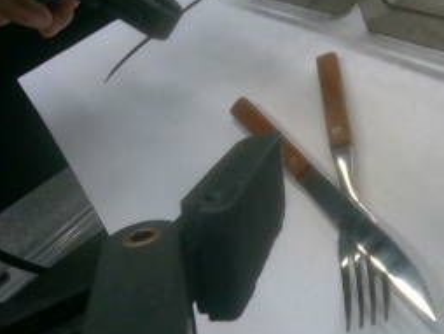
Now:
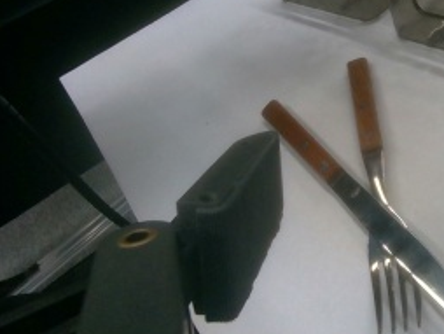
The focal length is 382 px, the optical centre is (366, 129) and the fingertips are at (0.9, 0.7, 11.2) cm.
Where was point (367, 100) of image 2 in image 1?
[337, 95]
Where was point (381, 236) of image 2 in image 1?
[351, 232]
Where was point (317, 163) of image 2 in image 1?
[286, 160]
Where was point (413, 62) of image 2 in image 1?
[382, 55]
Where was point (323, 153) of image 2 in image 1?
[292, 149]
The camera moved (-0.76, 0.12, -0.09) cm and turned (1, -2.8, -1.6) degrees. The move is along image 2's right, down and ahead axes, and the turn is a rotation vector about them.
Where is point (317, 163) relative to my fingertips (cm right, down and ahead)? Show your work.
Same point in image 1: (286, 160)
Lens distortion: small
Corrected for the turn = (286, 160) rotated by (-1, 2.8, 1.6) degrees = (304, 164)
Disparity in x = 304 - 317 = -13 px
Pixels from centre = 304 - 366 = -62 px
Depth = (focal length * move right - pixels from centre * move ahead) / disparity = (382 * (-0.76) - (-62) * (-0.09)) / (-13) = (-290.32 - 5.58) / (-13) = -295.9 / (-13) = 22.8 cm
Right of the camera = (x - centre x) * depth / focal length = (317 - 366) * 22.8 / 382 = -2.9 cm
Down from the camera = (y - centre y) * depth / focal length = (163 - 129) * 22.8 / 382 = 2.0 cm
Offset = (right, down, depth) - fingertips = (-2.9, 2.0, 22.8) - (0.9, 0.7, 11.2) = (-3.8, 1.3, 11.6) cm
Between the fingers? no
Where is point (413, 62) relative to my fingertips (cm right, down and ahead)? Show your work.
Same point in image 1: (382, 55)
Lens distortion: small
Corrected for the turn = (382, 55) rotated by (-1, 2.8, 1.6) degrees = (403, 62)
Disparity in x = 403 - 413 = -10 px
Pixels from centre = 403 - 366 = 37 px
Depth = (focal length * move right - pixels from centre * move ahead) / disparity = (382 * (-0.76) - 37 * (-0.09)) / (-10) = (-290.32 - (-3.33)) / (-10) = -286.99 / (-10) = 28.7 cm
Right of the camera = (x - centre x) * depth / focal length = (413 - 366) * 28.7 / 382 = 3.5 cm
Down from the camera = (y - centre y) * depth / focal length = (62 - 129) * 28.7 / 382 = -5.0 cm
Offset = (right, down, depth) - fingertips = (3.5, -5.0, 28.7) - (0.9, 0.7, 11.2) = (2.6, -5.7, 17.5) cm
Between the fingers? no
